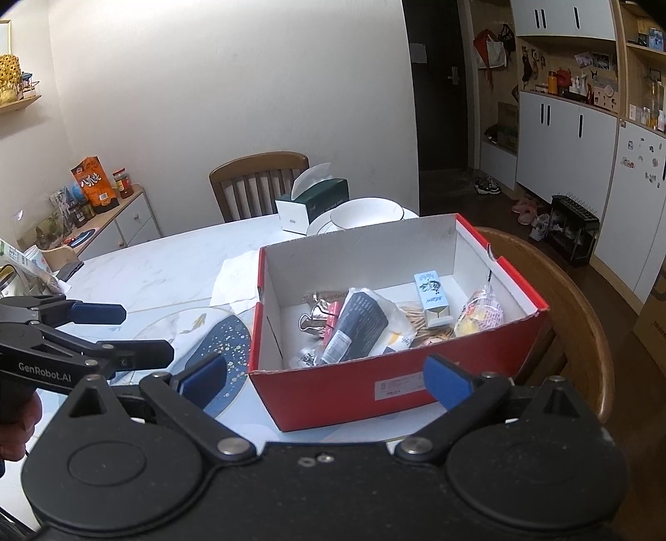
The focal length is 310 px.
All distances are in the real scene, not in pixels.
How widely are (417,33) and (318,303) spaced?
297.2 cm

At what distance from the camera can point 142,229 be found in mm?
1219

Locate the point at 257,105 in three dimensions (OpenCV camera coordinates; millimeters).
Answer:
(-283, -741, 1110)

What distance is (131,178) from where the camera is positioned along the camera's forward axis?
1210 millimetres

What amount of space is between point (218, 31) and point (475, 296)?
132.2 cm

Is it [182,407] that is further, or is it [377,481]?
[182,407]

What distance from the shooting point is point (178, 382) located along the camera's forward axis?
90mm

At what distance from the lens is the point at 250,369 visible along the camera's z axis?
24.2cm

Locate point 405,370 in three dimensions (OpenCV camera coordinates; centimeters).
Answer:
(6.7, 7.3, 24.9)

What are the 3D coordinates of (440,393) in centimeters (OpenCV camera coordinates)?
(4.5, 4.3, 11.2)

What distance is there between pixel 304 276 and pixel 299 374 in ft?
0.701

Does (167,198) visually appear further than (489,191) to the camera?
No

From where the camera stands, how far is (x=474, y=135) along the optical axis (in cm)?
257.5

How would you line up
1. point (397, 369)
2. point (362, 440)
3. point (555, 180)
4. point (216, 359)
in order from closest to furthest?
point (216, 359), point (397, 369), point (362, 440), point (555, 180)

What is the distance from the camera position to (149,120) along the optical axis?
3.504 feet

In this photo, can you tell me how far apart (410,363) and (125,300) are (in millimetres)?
576

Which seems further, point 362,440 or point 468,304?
point 468,304

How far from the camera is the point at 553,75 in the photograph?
4.692 feet

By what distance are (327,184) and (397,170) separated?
82.8cm

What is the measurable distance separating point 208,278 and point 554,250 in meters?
2.095

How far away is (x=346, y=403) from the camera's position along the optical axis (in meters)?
0.272

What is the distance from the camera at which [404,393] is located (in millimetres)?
274

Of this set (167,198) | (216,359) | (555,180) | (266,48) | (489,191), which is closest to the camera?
(216,359)
